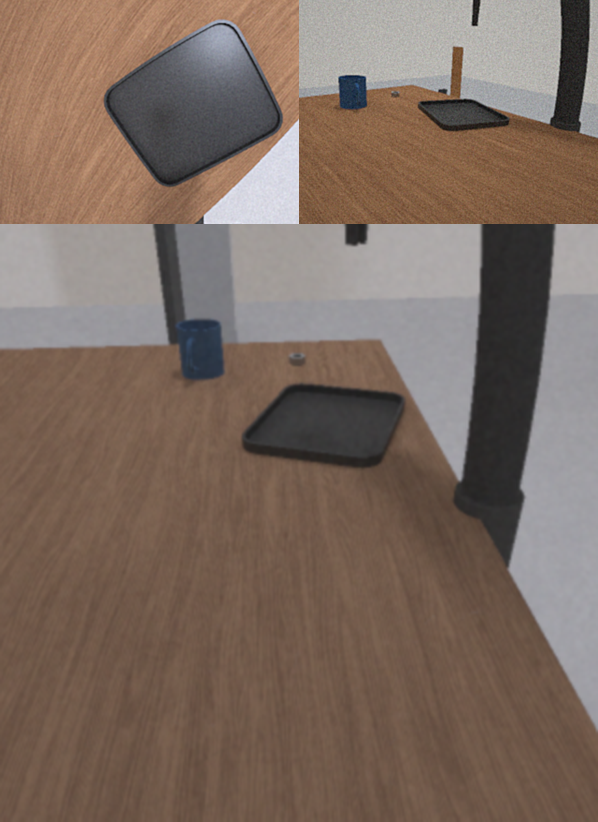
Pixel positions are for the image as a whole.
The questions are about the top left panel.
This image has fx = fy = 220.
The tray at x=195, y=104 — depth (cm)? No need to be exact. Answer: 38 cm
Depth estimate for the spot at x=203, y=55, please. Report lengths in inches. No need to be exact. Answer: 14 in
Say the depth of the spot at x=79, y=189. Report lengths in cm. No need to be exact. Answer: 49 cm
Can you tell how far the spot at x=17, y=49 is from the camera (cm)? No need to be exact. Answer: 45 cm
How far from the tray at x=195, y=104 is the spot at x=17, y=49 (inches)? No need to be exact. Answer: 17 in
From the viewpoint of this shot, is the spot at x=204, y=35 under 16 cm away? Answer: no
